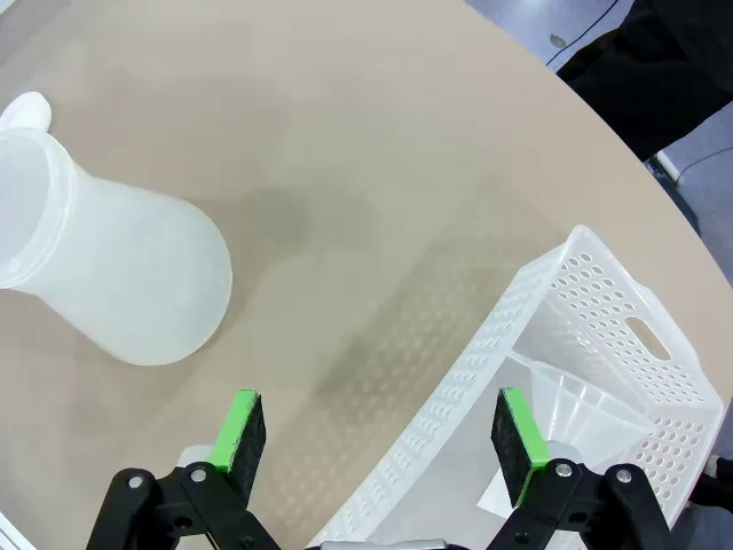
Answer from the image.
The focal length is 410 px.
What's the 3D distance the translucent white conical flask at (126, 282) to the point at (523, 283) (millimetres)? Answer: 219
nearer the camera? the point at (395, 532) or the translucent white conical flask at (126, 282) Answer: translucent white conical flask at (126, 282)
distance the point at (395, 532) and the point at (184, 91)
Use millimetres. Answer: 349
Which is farther away in this picture, the point at (184, 91) or the point at (97, 290)? Answer: point at (184, 91)
how far is it the point at (97, 290) to the point at (580, 346)
Use millimetres. Answer: 312
Which of these is closer to the viewer: the point at (580, 346) or the point at (523, 283)? Answer: point at (523, 283)
